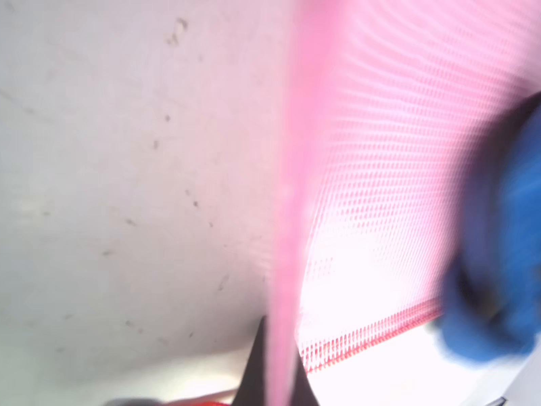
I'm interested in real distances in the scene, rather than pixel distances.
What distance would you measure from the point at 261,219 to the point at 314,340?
6.9 centimetres

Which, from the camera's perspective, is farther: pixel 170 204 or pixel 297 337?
pixel 297 337

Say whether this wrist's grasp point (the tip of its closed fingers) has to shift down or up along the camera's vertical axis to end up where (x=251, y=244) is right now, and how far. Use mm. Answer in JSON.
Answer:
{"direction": "up", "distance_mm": 36}

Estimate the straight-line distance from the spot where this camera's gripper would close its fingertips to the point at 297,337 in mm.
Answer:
15

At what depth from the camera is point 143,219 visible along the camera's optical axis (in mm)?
64

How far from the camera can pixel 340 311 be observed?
0.105m

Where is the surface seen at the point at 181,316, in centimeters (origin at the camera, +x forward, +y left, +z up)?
(8.0, 3.1, -3.7)

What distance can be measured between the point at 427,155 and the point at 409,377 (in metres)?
0.178

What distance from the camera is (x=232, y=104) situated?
0.061m

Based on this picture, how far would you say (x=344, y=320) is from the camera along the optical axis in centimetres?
10.9

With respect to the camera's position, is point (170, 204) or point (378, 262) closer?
point (170, 204)

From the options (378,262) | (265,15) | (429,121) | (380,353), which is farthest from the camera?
(380,353)

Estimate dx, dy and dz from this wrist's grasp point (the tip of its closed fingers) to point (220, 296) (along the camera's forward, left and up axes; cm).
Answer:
(-1.3, 2.2, 1.8)

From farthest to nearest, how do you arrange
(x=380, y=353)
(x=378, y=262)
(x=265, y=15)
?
(x=380, y=353) > (x=378, y=262) > (x=265, y=15)

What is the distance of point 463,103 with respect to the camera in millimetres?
81

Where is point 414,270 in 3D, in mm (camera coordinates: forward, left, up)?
(111, -72, -31)

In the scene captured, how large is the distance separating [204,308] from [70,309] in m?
0.037

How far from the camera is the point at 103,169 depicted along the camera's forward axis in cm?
5.6

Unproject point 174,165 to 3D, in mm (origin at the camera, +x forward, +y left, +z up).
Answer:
(62, 26, 9)

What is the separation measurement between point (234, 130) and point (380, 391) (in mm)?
195

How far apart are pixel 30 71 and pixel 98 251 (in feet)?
0.130

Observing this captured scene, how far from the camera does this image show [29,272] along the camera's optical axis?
0.191 ft

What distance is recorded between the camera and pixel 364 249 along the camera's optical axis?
0.094 metres

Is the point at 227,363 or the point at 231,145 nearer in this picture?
the point at 231,145

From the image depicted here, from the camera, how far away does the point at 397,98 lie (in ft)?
0.228

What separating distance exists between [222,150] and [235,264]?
0.038m

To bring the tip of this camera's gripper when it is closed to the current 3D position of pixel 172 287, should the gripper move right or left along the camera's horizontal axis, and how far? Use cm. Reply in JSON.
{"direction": "left", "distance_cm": 3.5}
